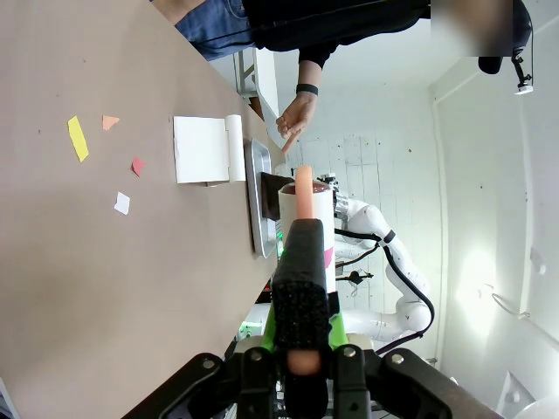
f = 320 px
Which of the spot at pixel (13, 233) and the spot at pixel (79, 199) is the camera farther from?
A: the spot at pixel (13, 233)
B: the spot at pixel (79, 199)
B: the spot at pixel (79, 199)
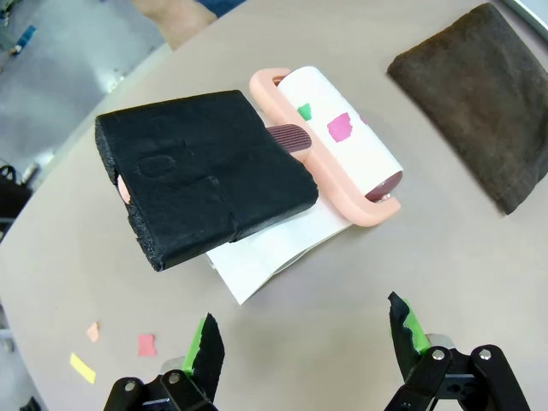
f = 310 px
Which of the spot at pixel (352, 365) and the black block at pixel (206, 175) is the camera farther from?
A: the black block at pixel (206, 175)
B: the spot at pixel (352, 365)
B: the spot at pixel (352, 365)
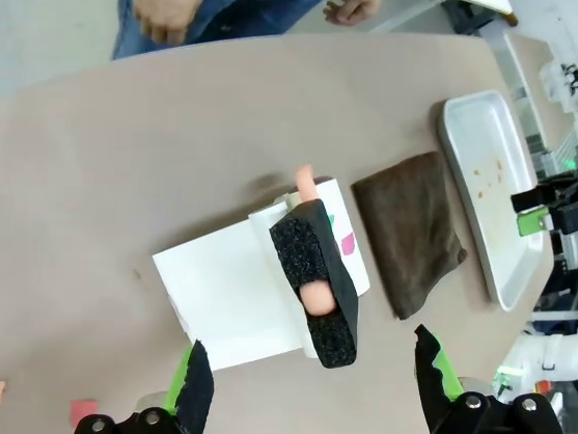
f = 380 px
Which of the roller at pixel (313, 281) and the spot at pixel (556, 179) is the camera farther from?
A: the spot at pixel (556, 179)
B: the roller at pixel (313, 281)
A: the spot at pixel (556, 179)
